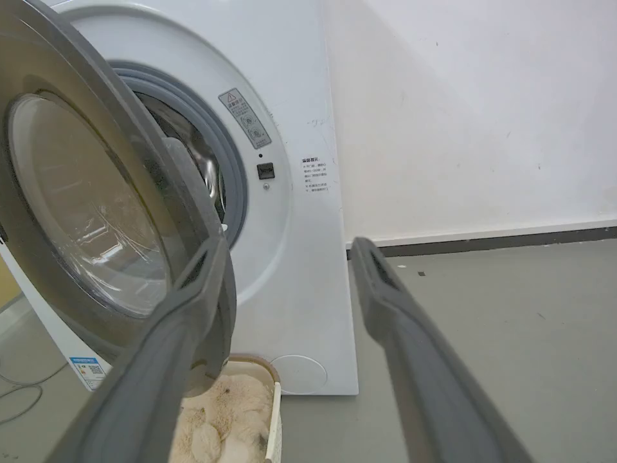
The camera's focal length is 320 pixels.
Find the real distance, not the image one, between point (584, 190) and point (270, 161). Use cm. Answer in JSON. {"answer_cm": 97.2}
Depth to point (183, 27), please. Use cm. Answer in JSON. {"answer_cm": 34.2}
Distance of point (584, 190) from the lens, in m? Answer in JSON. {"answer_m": 0.923}
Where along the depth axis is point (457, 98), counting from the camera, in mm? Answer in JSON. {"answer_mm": 822}
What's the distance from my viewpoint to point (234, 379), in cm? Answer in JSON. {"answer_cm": 52.5}
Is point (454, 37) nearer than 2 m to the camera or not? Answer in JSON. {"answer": true}
